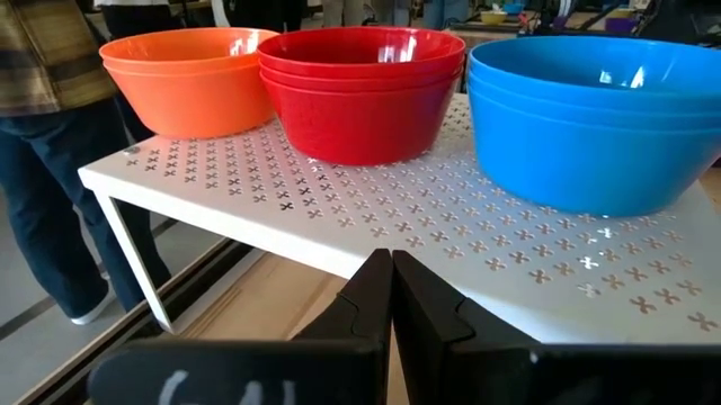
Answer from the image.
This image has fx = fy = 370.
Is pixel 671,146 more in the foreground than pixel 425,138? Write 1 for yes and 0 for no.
1
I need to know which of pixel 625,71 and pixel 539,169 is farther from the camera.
pixel 625,71
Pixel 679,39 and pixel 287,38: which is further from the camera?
pixel 679,39
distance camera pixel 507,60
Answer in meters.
0.218
